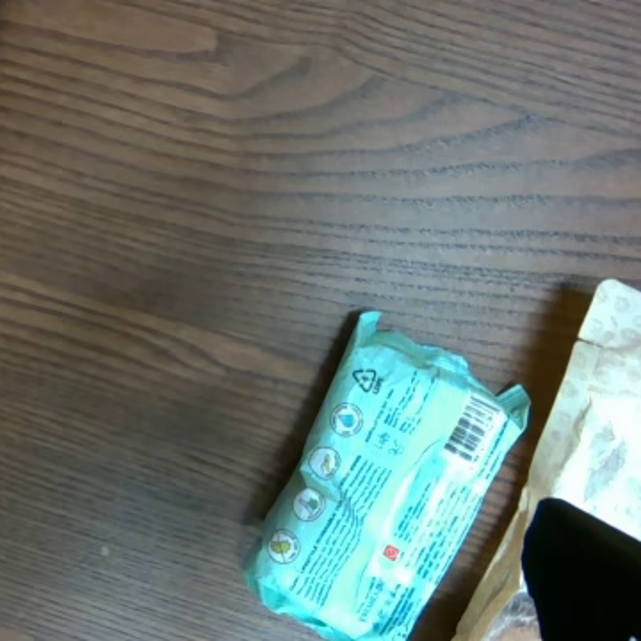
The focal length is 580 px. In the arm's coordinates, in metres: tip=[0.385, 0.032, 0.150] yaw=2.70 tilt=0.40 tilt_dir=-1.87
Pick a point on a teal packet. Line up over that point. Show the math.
Teal packet: at (413, 437)
Spot straight below the gripper: (254, 379)
Gap right in the picture ≈ 0.064 m
Gap up in the picture ≈ -0.018 m
Picture right, in the arm's axes = (cos(yaw), sin(yaw)) = (cos(2.70), sin(2.70)) = (-0.904, 0.427)
Picture up, in the arm's axes = (-sin(yaw), cos(yaw)) = (-0.427, -0.904)
Move = gap right × picture right + gap up × picture up = 0.064 × (-0.904, 0.427) + (-0.018) × (-0.427, -0.904) = (-0.050, 0.044) m
New position = tip + move = (0.385, 0.032) + (-0.050, 0.044) = (0.335, 0.076) m
Distance to move = √((-0.050)² + 0.044²) = 0.067 m
Already lined up (within 0.02 m)? 0.067 ≥ 0.02, so no
